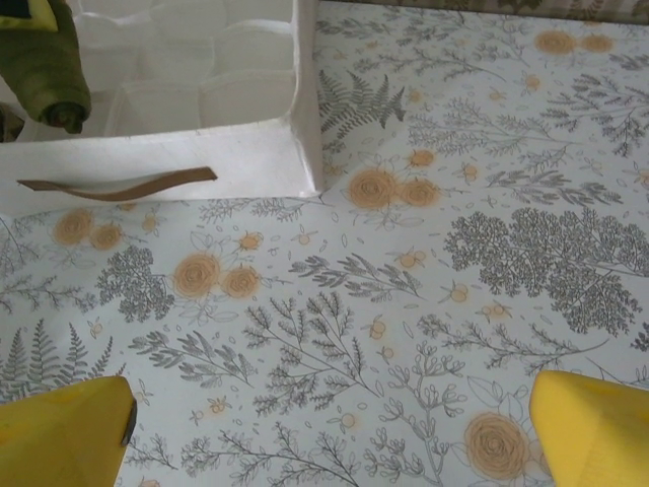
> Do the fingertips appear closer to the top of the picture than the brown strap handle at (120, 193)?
No.
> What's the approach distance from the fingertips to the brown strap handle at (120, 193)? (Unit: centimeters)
24.7 centimetres.
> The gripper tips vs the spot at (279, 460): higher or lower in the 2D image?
Higher.
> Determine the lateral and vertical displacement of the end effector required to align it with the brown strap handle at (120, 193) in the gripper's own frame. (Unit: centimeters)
17.3 centimetres left, 2.9 centimetres down.
